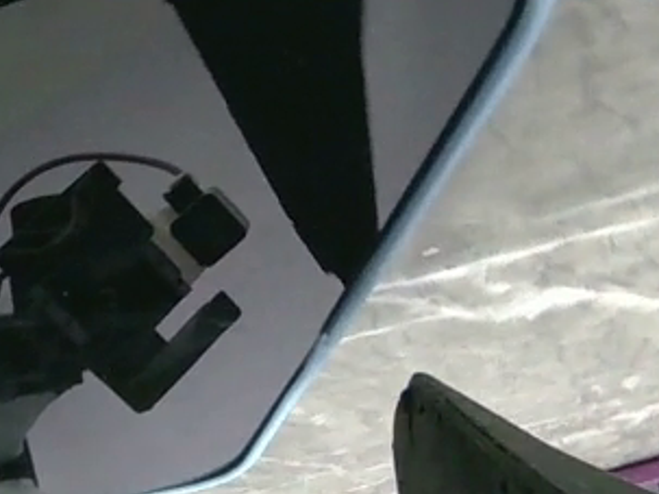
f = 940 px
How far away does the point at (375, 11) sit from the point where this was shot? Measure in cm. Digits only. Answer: 8.7
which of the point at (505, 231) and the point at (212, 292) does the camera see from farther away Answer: point at (505, 231)
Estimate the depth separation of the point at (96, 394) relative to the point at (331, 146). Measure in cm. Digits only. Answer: 3.6
